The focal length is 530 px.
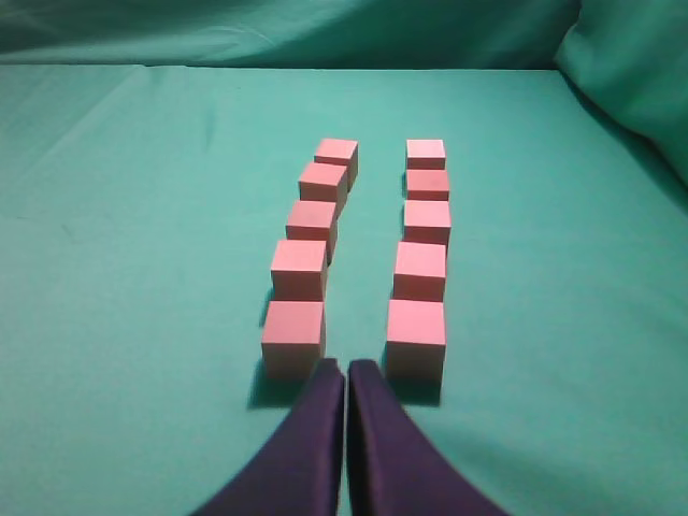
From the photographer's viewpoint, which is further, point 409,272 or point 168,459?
point 409,272

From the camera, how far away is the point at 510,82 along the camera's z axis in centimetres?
59.2

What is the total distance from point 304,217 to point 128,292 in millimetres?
119

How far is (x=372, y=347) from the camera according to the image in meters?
0.290

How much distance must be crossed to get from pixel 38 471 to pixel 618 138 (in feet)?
1.610

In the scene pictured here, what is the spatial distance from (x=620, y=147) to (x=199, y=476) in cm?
42.2

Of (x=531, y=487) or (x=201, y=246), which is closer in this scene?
(x=531, y=487)

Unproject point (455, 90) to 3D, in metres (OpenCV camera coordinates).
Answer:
(0.119, -0.161, 0.576)

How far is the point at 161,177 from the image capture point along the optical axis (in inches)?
17.30

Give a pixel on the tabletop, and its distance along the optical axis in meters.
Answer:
(129, 269), 0.347 meters

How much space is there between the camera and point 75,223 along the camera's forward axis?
390 mm

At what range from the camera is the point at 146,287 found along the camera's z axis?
1.093 ft

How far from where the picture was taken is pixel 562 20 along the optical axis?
60.1cm

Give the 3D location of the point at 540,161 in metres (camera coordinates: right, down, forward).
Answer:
(0.164, -0.065, 0.448)

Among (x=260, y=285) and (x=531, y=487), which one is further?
(x=260, y=285)

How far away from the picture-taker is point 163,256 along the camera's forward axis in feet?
1.172

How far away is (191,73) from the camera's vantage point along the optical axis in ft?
2.088

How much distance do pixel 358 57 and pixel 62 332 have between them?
1.599 feet
